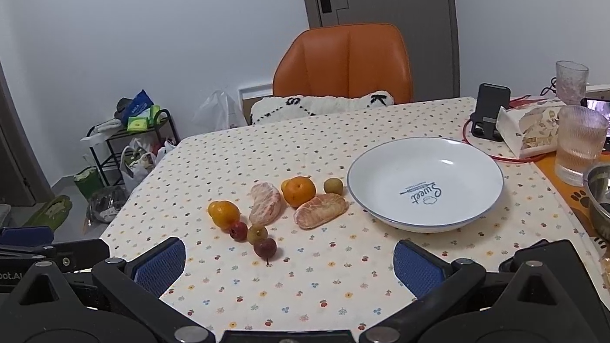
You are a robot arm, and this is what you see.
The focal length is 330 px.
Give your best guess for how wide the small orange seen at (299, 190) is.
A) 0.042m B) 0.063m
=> A)
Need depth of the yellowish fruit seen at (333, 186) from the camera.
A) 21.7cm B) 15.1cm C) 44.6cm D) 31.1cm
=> C)
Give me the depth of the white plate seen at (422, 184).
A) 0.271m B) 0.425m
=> B)
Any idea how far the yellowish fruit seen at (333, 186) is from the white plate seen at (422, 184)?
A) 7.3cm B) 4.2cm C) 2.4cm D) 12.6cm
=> D)
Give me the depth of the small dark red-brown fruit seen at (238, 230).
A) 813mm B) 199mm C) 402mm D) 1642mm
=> C)
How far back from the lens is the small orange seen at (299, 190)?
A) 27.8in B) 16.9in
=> B)
